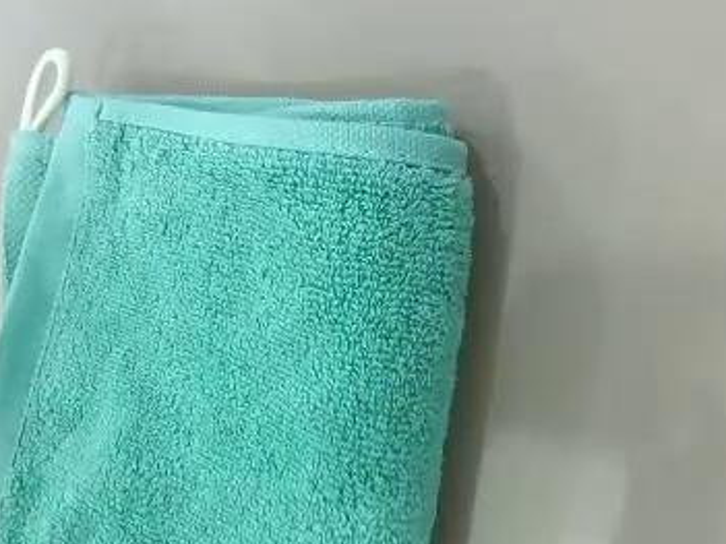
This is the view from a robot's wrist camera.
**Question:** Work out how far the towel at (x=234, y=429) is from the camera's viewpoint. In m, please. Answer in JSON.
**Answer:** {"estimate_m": 0.188}

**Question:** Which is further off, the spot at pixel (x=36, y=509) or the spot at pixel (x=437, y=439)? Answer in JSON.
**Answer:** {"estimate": "spot at pixel (x=36, y=509)"}

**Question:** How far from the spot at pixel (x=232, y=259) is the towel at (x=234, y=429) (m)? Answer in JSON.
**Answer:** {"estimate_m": 0.044}

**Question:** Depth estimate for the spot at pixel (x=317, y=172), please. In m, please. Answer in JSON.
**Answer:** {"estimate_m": 0.170}

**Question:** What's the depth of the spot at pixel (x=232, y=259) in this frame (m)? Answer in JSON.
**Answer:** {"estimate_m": 0.189}

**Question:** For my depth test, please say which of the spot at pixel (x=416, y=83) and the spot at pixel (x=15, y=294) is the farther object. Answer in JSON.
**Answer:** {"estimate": "spot at pixel (x=15, y=294)"}

